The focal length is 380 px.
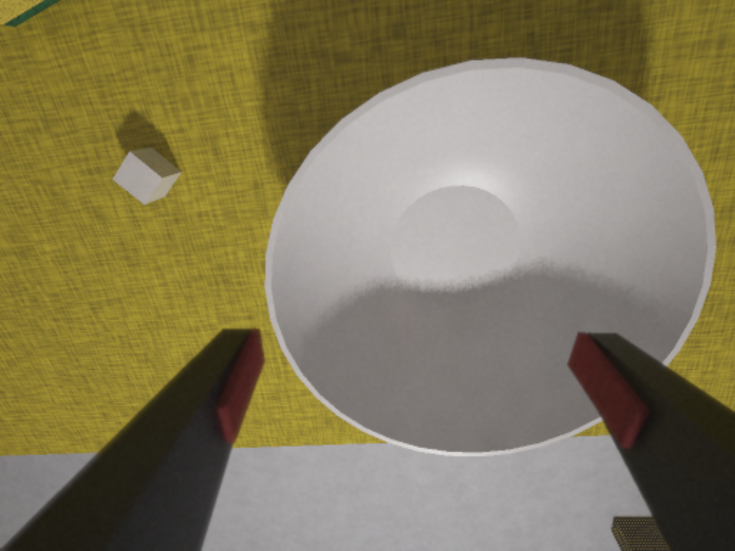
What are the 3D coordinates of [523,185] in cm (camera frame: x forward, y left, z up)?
(21.4, -8.8, 5.1)

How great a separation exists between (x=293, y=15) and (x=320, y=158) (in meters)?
0.096

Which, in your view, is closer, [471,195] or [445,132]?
[445,132]

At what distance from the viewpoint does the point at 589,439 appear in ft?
3.677

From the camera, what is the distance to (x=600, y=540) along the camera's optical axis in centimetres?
130.1

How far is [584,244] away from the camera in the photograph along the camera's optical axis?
0.211m

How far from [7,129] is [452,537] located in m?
1.606

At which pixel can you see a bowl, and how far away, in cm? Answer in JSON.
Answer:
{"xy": [485, 253], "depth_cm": 23.6}

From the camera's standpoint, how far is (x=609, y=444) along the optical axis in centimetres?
112.2

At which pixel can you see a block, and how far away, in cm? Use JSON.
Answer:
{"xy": [147, 175], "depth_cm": 21.3}

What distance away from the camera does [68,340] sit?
29.3 cm

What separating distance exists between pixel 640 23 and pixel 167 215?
0.284 m

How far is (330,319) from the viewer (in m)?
0.224

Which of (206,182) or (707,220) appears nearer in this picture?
(707,220)

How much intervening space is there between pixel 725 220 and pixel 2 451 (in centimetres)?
60.0

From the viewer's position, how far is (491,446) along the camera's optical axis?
8.32 inches

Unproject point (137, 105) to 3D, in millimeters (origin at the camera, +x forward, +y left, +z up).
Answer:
(218, 133, 98)

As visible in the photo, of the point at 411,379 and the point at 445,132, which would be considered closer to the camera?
the point at 445,132

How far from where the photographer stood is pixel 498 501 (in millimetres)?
1257
